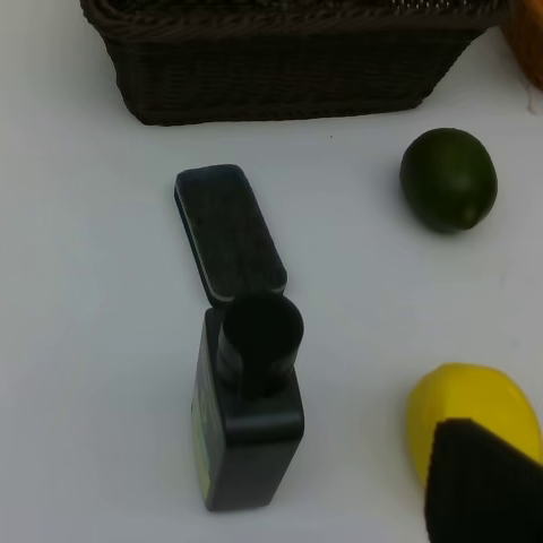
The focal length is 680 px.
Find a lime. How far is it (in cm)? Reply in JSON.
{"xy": [448, 180], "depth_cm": 45.3}
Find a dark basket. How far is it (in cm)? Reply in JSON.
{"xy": [197, 61], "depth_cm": 46.9}
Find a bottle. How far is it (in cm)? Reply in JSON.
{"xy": [247, 413], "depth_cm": 27.7}
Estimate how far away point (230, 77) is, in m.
0.49
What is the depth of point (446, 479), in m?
0.11
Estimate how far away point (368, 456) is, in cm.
38.2
